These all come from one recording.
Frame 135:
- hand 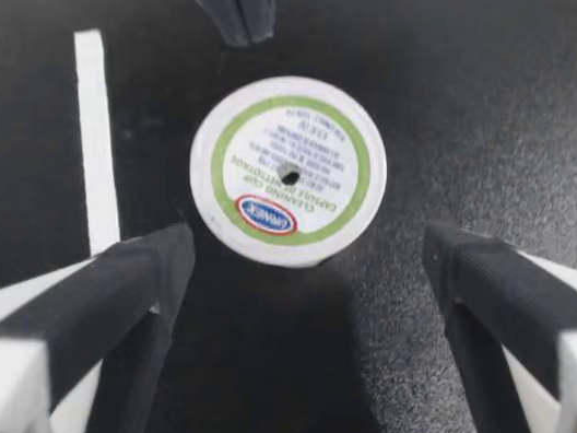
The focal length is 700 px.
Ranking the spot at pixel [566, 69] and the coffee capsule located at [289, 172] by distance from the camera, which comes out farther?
the spot at pixel [566, 69]
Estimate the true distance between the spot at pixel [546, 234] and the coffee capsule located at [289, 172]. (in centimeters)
approximately 8.7cm
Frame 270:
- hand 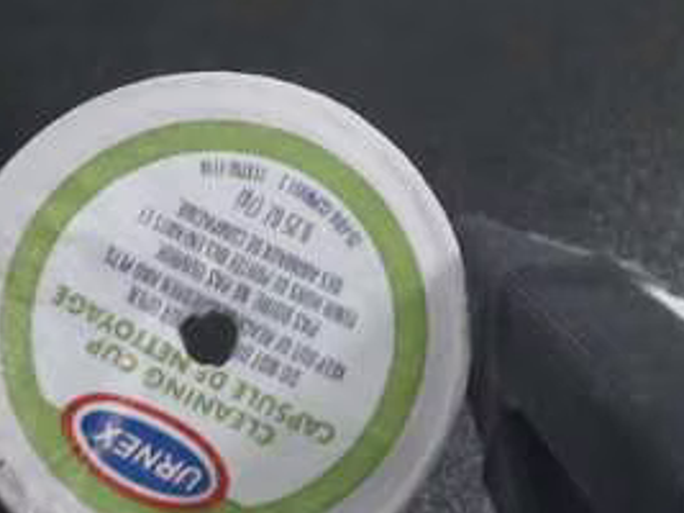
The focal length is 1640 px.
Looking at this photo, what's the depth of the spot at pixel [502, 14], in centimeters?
approximately 27.5cm
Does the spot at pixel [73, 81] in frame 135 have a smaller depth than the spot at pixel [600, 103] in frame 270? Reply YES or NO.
YES
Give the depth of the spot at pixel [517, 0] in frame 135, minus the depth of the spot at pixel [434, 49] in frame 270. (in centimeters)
-3.8cm
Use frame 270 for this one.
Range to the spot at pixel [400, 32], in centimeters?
approximately 27.2cm
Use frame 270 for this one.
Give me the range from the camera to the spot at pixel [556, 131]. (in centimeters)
approximately 26.9cm
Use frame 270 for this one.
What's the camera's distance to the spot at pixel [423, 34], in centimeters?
approximately 27.2cm
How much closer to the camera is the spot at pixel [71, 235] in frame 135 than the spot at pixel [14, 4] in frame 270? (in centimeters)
4.7cm
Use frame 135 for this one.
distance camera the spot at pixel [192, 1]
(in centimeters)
approximately 24.0cm
